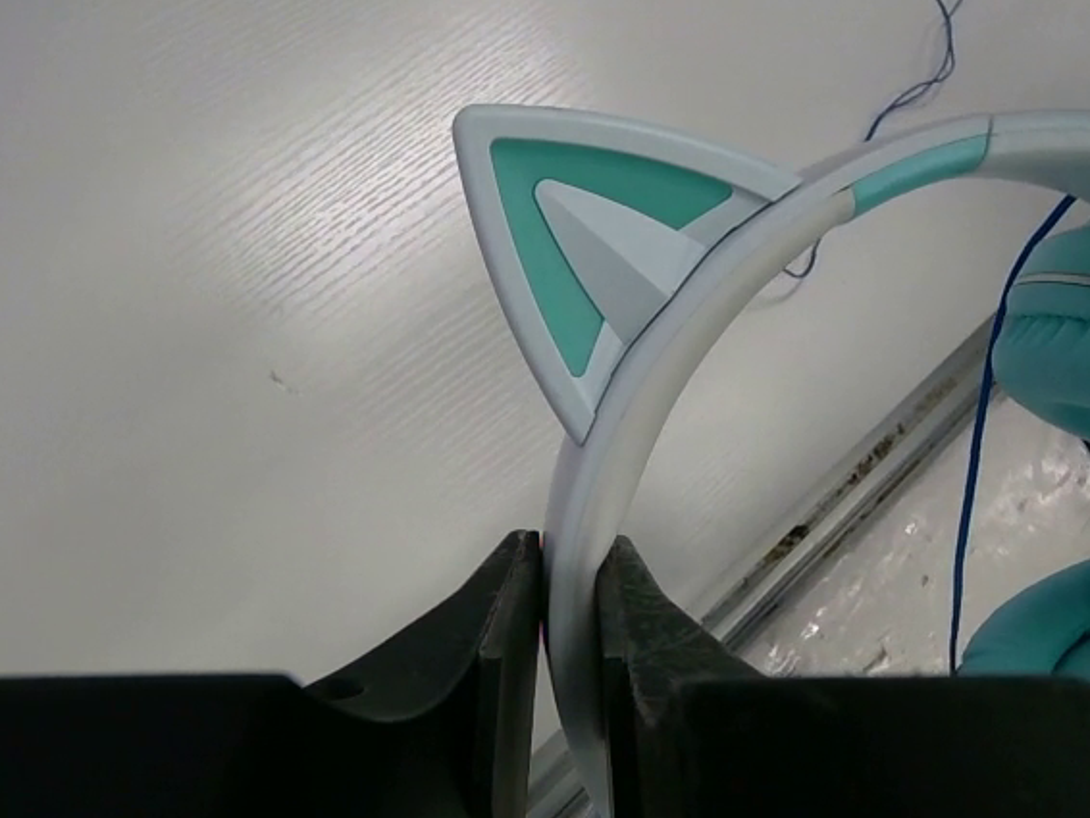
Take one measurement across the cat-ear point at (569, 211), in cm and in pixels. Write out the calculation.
Real span ≈ 4.0 cm
Endpoints: (458, 118), (671, 296)
Span in pixels = √((671 − 458)² + (296 − 118)²) = 278 px
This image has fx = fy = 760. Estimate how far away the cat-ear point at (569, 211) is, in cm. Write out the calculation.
Distance = focal length × real span ÷ span in pixels = 760 × 4.0 ÷ 278 = 10.9 cm
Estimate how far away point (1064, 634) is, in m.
0.18
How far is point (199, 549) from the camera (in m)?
0.29
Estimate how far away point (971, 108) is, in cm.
39.6
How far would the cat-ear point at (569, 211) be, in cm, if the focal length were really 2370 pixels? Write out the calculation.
Distance = focal length × real span ÷ span in pixels = 2370 × 4.0 ÷ 278 = 34.1 cm
